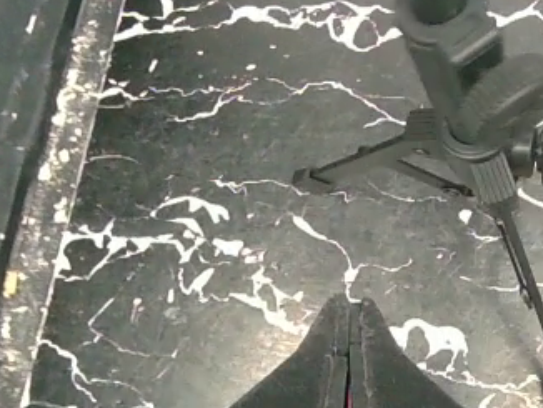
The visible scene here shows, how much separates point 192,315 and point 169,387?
3.4cm

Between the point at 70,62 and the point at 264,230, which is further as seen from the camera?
the point at 70,62

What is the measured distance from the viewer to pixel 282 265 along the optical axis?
30.4cm

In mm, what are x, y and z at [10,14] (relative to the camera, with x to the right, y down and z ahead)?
(-148, -108, 399)

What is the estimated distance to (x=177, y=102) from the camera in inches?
13.63

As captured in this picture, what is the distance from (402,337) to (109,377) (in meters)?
0.138

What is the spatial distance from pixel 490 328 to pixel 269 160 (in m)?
0.131

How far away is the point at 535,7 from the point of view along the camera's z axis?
30.4 cm

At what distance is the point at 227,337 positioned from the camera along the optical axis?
30.2 cm

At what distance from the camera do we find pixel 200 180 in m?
0.329

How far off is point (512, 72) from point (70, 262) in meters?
0.246

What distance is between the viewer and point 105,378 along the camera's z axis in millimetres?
313

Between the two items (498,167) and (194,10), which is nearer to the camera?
(498,167)

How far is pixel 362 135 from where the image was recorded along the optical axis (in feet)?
1.020

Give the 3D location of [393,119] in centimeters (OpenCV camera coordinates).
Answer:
(5.9, -4.0, 30.8)

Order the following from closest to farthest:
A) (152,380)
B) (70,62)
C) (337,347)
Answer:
(337,347)
(152,380)
(70,62)

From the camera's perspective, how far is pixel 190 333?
307 millimetres

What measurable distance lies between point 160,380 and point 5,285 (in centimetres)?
10.7

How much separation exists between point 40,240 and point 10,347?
55 millimetres

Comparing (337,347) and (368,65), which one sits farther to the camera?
(368,65)

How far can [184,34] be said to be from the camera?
35.7cm

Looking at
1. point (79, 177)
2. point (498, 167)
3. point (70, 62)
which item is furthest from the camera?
point (70, 62)

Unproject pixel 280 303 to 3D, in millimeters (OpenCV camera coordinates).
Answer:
(5, 46, 299)
